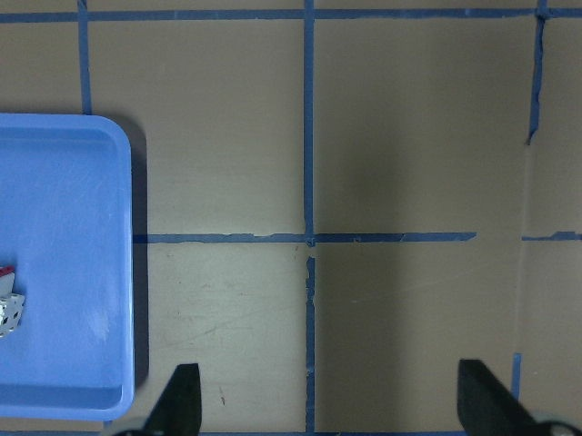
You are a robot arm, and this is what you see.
Query: So how far is the spot at (507, 228) from the spot at (191, 208) (centimeters)? Digits only.
Result: 35.2
Query: Quick check: how far is the spot at (372, 225) from the spot at (211, 349) (centimeters)? Digits only.
Result: 23.3
Query: More than 110cm between the camera and the spot at (211, 349)?
Result: No.
Query: What is the depth value of the spot at (507, 228) (centimeters)? Digits only.
Result: 46.9
Query: Length of the straight line joining the spot at (71, 94) and the spot at (171, 156) (centimeters)? Digits only.
Result: 12.5
